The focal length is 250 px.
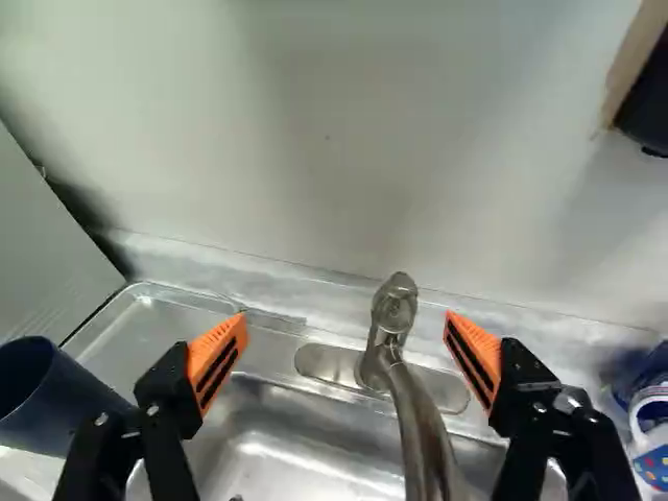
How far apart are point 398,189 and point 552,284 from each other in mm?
247

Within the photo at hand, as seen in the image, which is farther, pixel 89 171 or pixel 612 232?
pixel 89 171

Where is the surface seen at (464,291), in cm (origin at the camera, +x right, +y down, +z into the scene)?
(18.2, 4.7, 37.4)

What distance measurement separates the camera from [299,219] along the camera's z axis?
353 millimetres

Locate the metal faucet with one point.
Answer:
[423, 428]

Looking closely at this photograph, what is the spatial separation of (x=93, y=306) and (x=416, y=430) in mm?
535

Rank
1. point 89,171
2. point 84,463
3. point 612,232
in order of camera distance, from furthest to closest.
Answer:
point 89,171 > point 612,232 > point 84,463

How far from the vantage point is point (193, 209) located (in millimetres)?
388

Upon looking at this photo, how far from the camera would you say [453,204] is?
0.28 meters

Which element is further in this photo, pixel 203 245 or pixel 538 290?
pixel 203 245

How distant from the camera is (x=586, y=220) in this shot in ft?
0.86

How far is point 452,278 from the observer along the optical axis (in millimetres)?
362

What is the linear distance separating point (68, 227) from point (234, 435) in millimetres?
441

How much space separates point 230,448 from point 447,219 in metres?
0.54

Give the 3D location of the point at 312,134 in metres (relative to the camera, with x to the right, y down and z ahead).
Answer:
(-0.033, -0.136, 0.268)

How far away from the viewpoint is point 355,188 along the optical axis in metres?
0.30

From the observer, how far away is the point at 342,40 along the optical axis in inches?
8.22

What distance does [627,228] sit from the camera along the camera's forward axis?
0.840 feet

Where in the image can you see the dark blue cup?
[52, 401]
